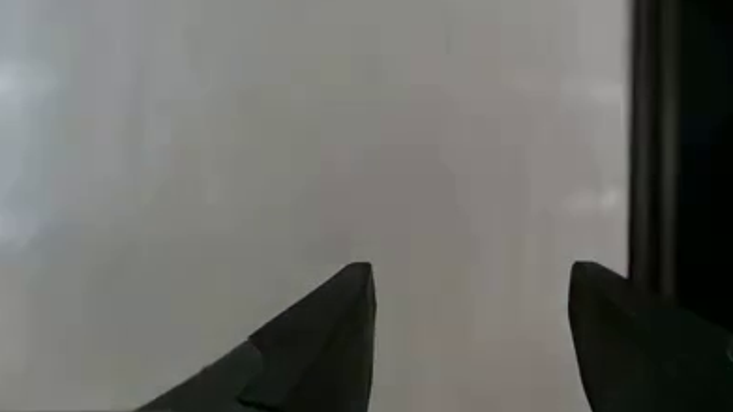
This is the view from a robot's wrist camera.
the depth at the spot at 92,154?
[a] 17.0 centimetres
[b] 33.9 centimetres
[a] 17.0 centimetres
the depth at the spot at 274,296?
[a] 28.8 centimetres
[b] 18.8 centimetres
[b] 18.8 centimetres
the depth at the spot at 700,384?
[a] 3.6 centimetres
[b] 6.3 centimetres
[b] 6.3 centimetres
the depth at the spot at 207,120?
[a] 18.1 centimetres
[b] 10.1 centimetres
[a] 18.1 centimetres
